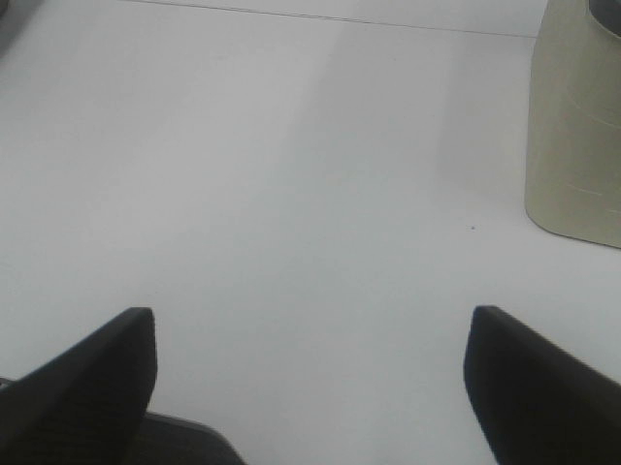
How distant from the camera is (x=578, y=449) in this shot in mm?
76

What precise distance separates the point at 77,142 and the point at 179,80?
14.4cm

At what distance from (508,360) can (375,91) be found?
51.6cm

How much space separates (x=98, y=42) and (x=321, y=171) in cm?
38.0

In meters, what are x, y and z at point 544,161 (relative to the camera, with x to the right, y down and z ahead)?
(0.199, -0.046, 0.416)

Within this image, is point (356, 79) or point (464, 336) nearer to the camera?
point (464, 336)

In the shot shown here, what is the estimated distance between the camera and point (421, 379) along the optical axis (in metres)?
0.36

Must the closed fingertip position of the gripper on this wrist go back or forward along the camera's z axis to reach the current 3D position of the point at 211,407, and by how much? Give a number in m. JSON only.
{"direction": "forward", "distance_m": 0.225}

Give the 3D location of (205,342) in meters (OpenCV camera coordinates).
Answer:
(-0.082, 0.098, 0.377)

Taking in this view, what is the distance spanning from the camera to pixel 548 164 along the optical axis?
408 mm

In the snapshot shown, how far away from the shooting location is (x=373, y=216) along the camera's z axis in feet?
1.50

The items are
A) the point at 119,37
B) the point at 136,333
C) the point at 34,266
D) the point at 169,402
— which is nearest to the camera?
the point at 136,333

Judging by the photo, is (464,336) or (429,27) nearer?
(464,336)

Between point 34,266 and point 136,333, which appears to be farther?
point 34,266

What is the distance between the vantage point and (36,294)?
40.5 centimetres

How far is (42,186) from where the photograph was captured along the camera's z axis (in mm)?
483

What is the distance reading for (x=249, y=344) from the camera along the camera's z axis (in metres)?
0.38

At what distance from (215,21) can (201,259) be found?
0.41 metres

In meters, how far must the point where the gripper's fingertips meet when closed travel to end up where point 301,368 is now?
0.26

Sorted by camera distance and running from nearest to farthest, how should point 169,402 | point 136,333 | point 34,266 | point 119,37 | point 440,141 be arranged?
point 136,333 < point 169,402 < point 34,266 < point 440,141 < point 119,37

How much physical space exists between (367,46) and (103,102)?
13.28 inches

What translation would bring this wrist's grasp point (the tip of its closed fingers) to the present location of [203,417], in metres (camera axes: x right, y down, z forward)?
(-0.075, 0.109, 0.221)

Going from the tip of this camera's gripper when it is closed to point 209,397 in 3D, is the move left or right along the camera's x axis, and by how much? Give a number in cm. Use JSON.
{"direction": "left", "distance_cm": 7.3}

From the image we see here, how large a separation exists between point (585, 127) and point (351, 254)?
20.4 cm

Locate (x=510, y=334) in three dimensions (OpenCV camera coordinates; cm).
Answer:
(4.1, 2.4, 10.1)

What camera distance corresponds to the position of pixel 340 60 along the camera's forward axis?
623 mm

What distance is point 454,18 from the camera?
0.69 metres
